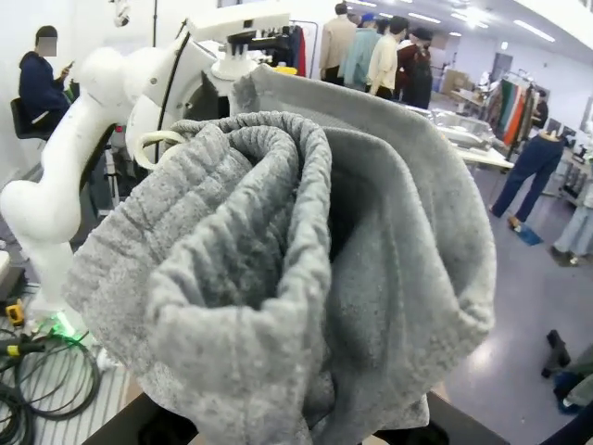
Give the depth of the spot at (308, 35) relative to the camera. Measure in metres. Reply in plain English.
The depth is 3.6 m.
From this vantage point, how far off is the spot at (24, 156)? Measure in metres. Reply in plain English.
The spot at (24, 156) sits about 2.5 m away.
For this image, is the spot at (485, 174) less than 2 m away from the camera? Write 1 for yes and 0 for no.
0
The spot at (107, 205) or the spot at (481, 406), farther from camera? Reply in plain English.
The spot at (107, 205) is the farther one.
